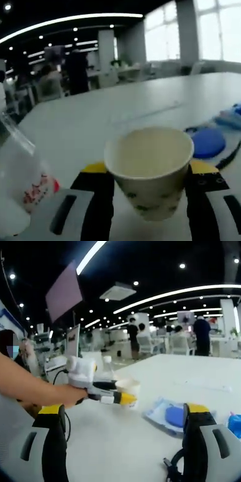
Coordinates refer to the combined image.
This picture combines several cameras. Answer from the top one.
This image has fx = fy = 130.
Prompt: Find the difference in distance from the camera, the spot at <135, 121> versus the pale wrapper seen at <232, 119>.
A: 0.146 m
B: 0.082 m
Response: A: 0.146 m

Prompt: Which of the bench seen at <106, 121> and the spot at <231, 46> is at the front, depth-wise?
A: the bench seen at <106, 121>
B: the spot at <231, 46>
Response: A: the bench seen at <106, 121>

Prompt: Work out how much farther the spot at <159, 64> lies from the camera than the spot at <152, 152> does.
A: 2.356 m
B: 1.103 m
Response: A: 2.356 m

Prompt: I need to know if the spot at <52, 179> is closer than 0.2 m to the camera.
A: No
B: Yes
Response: B: Yes

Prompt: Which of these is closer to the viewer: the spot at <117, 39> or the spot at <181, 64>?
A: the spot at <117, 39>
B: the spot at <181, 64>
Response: B: the spot at <181, 64>

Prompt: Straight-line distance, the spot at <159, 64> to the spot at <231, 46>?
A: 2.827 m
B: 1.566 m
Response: B: 1.566 m

